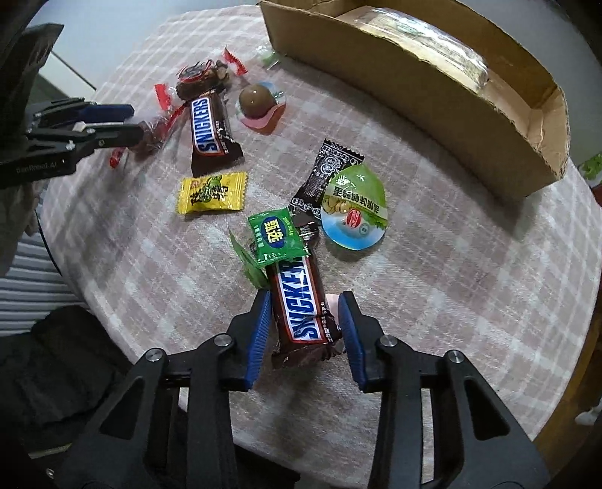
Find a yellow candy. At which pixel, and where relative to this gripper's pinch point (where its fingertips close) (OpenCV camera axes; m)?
(212, 191), offset (-0.061, -0.067, 0.015)

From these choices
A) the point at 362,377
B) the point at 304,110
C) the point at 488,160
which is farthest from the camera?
the point at 304,110

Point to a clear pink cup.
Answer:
(256, 100)

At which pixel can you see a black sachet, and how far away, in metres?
(324,174), 0.136 metres

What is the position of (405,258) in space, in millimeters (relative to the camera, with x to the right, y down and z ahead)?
(64, 13, 133)

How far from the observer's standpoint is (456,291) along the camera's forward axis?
0.409 ft

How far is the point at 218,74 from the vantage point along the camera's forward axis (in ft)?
0.516

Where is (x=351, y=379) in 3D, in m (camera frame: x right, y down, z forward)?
(0.031, 0.088, 0.122)

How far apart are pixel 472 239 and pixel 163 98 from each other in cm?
27.7

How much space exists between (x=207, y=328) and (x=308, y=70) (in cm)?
21.9

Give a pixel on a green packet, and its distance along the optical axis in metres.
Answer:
(275, 236), 0.122 metres

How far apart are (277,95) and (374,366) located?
18.7 centimetres

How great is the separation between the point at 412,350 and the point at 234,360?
0.205 ft

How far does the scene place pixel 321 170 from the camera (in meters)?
0.137

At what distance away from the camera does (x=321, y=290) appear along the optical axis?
0.392 ft

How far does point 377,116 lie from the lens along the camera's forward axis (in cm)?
15.0

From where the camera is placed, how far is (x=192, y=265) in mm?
146

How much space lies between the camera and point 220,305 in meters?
0.140

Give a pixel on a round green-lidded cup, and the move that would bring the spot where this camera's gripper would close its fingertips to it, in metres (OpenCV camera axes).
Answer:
[355, 208], offset (0.027, -0.052, -0.008)

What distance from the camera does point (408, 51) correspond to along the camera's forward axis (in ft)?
0.282

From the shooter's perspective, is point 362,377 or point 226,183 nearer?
point 362,377

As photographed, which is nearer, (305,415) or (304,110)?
(305,415)
